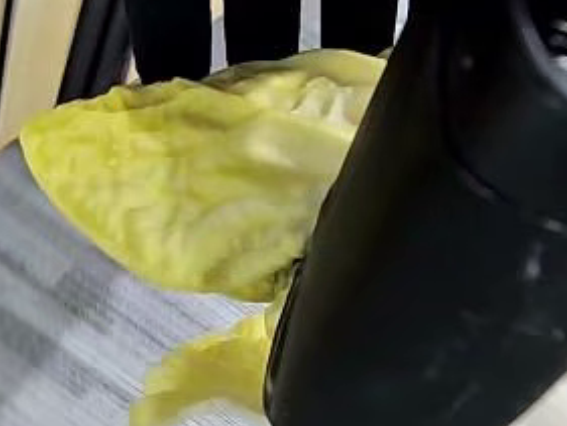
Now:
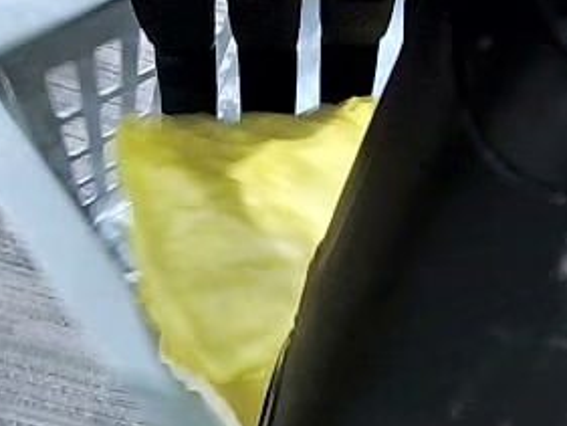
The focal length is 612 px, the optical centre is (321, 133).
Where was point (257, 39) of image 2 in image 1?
moved
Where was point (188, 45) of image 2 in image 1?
moved
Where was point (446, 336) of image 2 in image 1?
on the gripper
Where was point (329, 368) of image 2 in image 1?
on the gripper
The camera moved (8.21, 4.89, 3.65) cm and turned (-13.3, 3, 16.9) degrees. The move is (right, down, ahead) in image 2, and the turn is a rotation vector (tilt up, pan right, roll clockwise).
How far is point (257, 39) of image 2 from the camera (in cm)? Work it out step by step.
In image 1: it moved, so can't triangulate
Depth by eye ≈ 13.3 cm
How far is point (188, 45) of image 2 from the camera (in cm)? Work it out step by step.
In image 1: it moved, so can't triangulate
Depth by eye ≈ 13.0 cm
